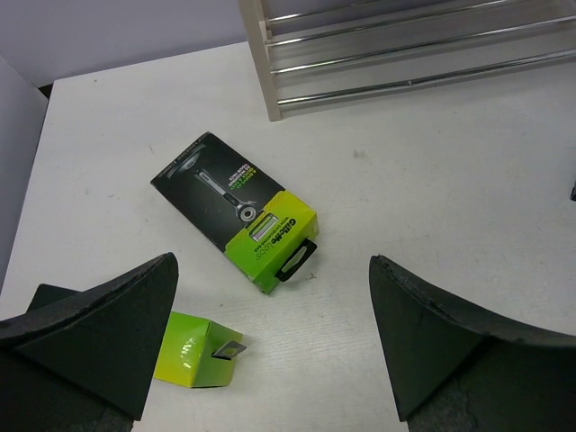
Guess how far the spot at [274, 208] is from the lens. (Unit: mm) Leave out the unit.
380
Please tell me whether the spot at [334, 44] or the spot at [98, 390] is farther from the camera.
spot at [334, 44]
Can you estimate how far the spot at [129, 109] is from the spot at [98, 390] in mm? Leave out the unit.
548
